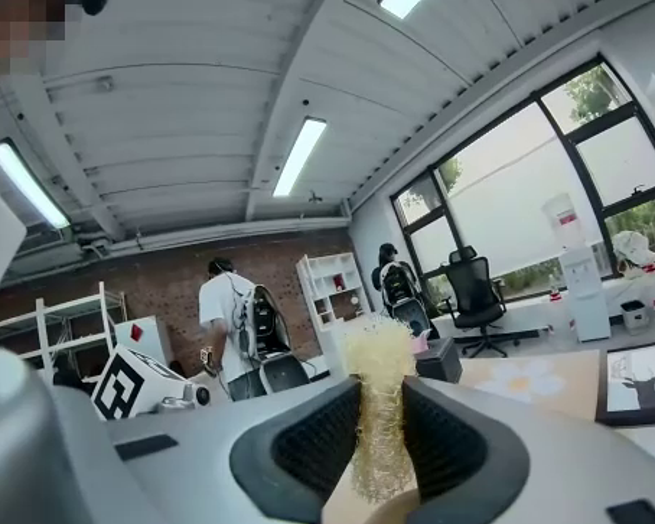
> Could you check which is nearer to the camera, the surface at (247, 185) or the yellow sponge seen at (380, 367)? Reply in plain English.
The yellow sponge seen at (380, 367) is the nearer one.
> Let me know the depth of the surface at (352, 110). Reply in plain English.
I'd estimate 7.2 feet.
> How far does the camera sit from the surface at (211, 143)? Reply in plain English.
Depth: 7.1 feet.
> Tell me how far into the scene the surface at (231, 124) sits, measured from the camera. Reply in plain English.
About 6.7 feet from the camera.
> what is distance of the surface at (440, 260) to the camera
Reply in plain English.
It's roughly 10.5 feet from the lens.
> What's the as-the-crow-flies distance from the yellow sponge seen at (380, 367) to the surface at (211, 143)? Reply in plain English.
My estimate is 9.1 feet.
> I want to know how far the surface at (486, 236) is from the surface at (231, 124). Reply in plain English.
My estimate is 10.9 feet.
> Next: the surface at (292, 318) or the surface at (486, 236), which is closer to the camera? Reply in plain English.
Pretty sure it's the surface at (486, 236).
